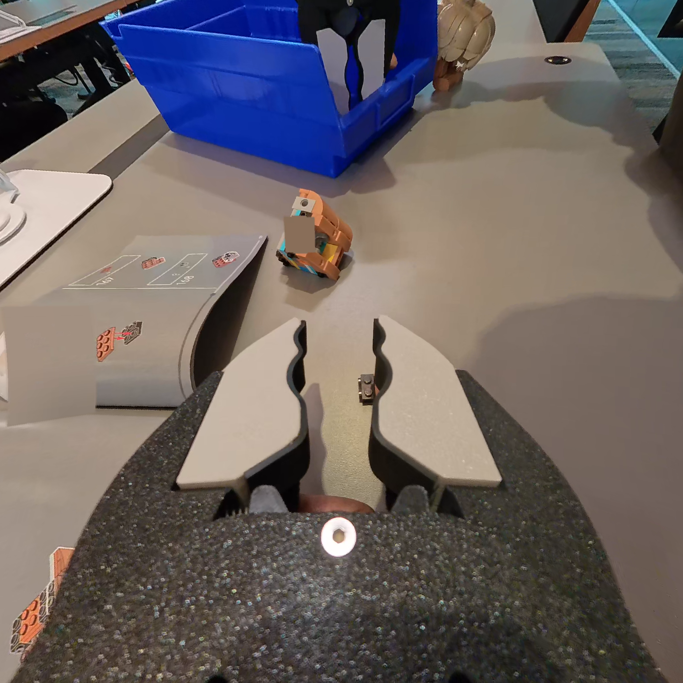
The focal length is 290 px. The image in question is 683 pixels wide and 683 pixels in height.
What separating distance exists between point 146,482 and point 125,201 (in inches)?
14.13

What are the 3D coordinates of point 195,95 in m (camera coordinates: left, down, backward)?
(0.157, -0.266, -0.309)

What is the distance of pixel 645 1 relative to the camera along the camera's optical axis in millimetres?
2888

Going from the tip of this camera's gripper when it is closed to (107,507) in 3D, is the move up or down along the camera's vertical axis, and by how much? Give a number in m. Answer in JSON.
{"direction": "down", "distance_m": 0.043}

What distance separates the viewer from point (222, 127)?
1.073ft

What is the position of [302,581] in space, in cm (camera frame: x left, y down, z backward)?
(0.6, 3.7, -4.5)

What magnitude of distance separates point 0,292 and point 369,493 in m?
0.344

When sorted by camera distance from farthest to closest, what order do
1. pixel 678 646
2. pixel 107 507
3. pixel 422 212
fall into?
pixel 422 212, pixel 678 646, pixel 107 507

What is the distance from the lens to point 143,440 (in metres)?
0.154

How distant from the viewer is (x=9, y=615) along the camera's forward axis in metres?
0.125

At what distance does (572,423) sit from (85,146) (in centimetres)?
60.8

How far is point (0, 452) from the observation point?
162 millimetres

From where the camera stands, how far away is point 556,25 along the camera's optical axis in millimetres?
678

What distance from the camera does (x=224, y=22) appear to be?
15.15 inches

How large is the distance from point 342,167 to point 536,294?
0.734 ft

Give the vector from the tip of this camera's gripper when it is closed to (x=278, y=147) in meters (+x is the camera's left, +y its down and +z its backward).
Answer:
(0.068, -0.198, -0.163)

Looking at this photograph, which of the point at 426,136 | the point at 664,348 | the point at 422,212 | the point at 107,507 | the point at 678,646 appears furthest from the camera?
the point at 426,136

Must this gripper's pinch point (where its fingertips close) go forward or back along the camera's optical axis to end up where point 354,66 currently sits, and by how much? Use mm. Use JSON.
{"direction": "forward", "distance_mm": 221}

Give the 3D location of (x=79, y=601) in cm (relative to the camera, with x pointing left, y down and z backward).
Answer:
(4.2, 4.1, -4.6)

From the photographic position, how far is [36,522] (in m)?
0.139

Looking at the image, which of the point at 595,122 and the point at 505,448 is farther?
the point at 595,122

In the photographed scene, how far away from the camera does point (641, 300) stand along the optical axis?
0.195 m

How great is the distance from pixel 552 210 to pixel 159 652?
1.100 feet

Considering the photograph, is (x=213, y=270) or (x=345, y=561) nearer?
(x=345, y=561)

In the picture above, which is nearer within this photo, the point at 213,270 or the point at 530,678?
the point at 530,678

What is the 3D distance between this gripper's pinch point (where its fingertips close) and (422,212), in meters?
0.176

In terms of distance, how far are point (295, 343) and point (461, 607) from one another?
8.3 cm
